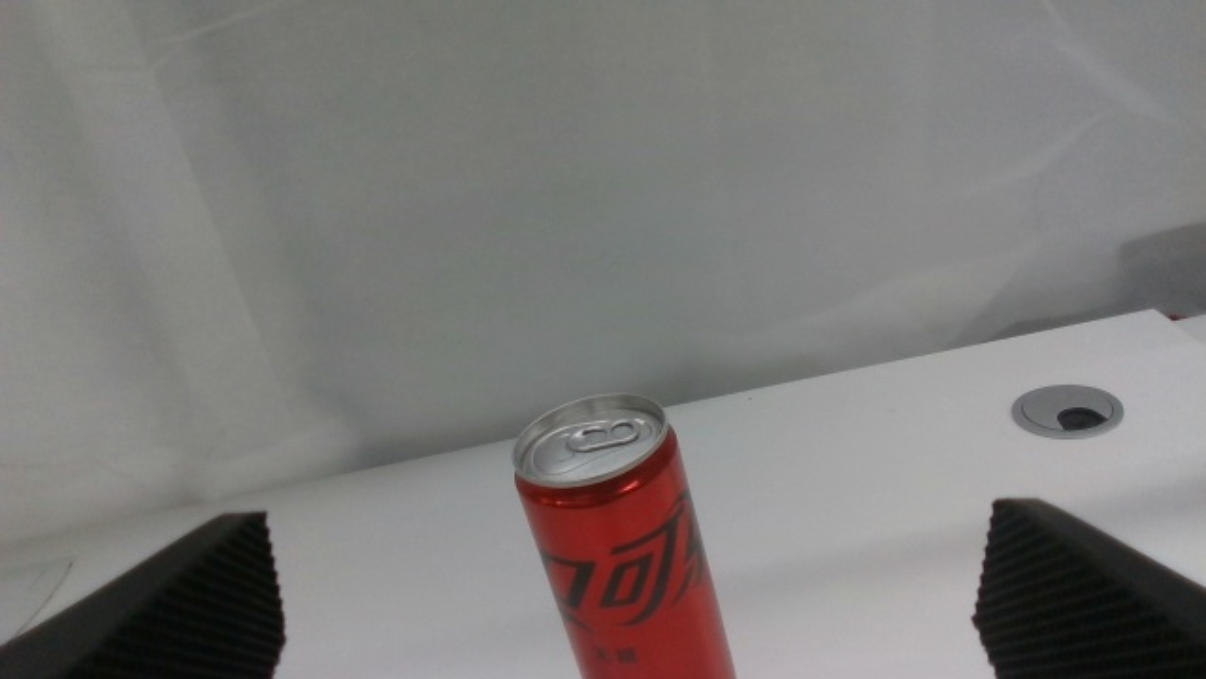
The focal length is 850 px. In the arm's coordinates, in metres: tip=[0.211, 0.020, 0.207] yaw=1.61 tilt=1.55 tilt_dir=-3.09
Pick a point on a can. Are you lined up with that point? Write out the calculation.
Can: at (622, 538)
Going straight down, the gripper lands: below the image
Gap right in the image ≈ -0.018 m
Gap up in the image ≈ 0.123 m
Image right, in the arm's axes = (cos(yaw), sin(yaw)) = (cos(1.61), sin(1.61)) = (-0.039, 0.999)
Image up, in the arm's axes = (-sin(yaw), cos(yaw)) = (-0.999, -0.039)
Move = gap right · image right + gap up · image up = -0.018 · (-0.039, 0.999) + 0.123 · (-0.999, -0.039) = (-0.122, -0.023) m
New position = tip + move = (0.211, 0.020) + (-0.122, -0.023) = (0.089, -0.003) m
Distance to move = √((-0.122)² + (-0.023)²) = 0.124 m
Lined up (within 0.02 m)? 0.124 ≥ 0.02, so no
